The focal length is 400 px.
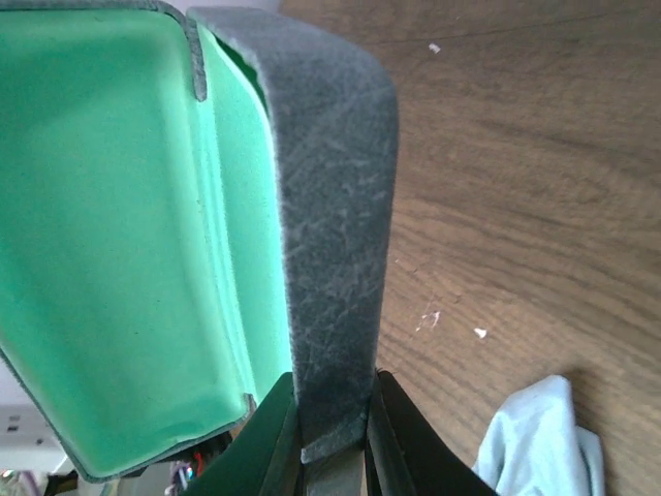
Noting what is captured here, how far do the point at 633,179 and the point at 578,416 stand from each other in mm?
130

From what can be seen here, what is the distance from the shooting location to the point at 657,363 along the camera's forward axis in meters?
0.19

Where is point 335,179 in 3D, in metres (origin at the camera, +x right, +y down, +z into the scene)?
(0.001, -0.009, 0.054)

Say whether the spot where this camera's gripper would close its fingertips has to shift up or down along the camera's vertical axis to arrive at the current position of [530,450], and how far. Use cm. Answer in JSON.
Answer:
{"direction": "down", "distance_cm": 7.2}

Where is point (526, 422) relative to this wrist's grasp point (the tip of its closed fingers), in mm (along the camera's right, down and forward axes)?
(102, 57, 115)

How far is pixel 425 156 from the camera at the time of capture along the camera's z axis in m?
0.33

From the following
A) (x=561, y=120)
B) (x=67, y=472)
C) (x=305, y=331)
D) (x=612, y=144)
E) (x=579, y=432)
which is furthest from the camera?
(x=67, y=472)

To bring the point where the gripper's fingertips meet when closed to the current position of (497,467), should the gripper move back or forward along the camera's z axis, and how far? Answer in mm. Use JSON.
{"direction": "forward", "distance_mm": 124}

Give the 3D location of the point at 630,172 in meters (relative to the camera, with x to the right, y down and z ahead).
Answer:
(0.164, -0.041, 0.216)

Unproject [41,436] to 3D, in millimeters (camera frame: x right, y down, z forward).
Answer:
(-284, 187, 395)

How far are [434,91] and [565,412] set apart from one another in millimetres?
259

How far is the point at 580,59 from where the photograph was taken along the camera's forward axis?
0.25 m

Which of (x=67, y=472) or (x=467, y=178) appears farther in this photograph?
(x=67, y=472)

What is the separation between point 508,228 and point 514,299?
1.83 inches

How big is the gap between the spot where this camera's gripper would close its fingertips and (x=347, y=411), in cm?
2.3

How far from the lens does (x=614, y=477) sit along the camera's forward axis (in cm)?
19.5

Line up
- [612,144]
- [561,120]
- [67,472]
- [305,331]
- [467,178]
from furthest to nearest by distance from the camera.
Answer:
[67,472]
[467,178]
[561,120]
[612,144]
[305,331]

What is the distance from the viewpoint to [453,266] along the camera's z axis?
290 mm

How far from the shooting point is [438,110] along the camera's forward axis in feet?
1.09

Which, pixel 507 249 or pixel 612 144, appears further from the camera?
pixel 507 249

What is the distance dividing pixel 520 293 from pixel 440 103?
17.2 cm

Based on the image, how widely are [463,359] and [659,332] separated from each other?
109 mm

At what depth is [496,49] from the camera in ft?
0.98

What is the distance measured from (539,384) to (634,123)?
152mm

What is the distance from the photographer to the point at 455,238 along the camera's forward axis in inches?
11.56

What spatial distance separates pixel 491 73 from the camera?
299mm
